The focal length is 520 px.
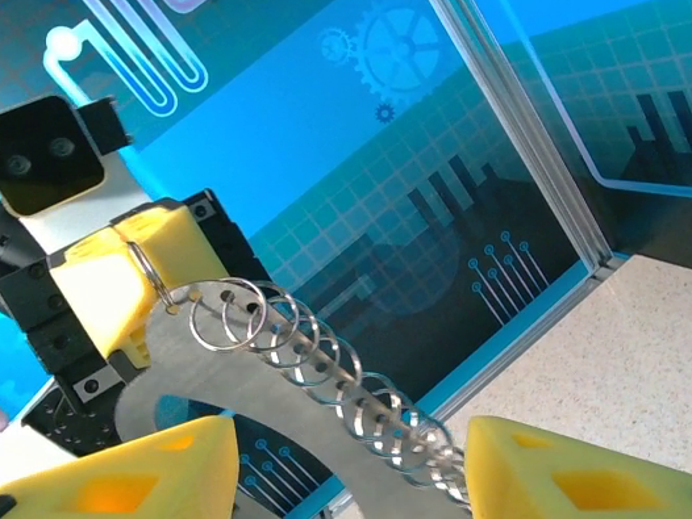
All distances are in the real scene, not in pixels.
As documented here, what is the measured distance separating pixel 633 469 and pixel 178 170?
0.719 m

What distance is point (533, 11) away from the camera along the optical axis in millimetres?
661

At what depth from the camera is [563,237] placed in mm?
917

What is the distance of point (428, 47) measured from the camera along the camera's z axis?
30.46 inches

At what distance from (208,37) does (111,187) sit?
53.7cm

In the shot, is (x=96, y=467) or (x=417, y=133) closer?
(x=96, y=467)

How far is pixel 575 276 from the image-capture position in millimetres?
929

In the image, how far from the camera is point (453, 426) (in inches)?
31.61

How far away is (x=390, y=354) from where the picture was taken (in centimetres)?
87.7

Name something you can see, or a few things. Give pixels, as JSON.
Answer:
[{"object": "keyring", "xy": [303, 335]}]

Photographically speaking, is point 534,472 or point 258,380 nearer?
point 534,472

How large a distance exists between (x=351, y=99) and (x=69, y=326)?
62.1 cm

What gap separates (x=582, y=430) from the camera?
0.652 m

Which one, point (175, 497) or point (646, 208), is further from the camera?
point (646, 208)

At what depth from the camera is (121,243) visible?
0.163m

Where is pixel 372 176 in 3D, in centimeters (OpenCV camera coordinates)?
(4.2, -12.8, 79.8)

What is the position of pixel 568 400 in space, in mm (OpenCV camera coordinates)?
(305, 193, 705)

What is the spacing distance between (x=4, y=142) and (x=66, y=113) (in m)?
0.026
